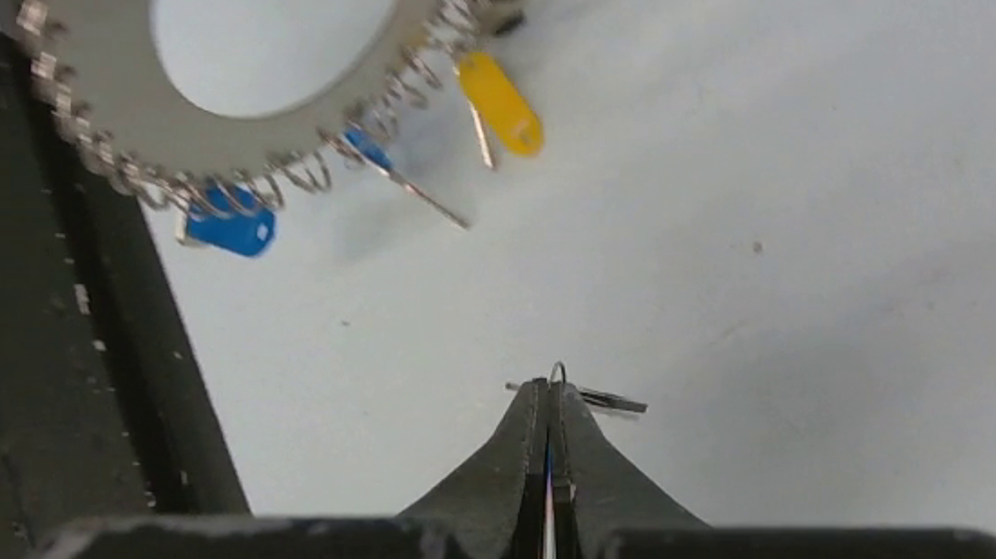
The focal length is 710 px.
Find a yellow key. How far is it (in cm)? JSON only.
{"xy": [500, 105], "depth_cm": 29.8}
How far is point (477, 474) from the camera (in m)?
0.094
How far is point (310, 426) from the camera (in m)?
0.313
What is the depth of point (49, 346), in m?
0.331
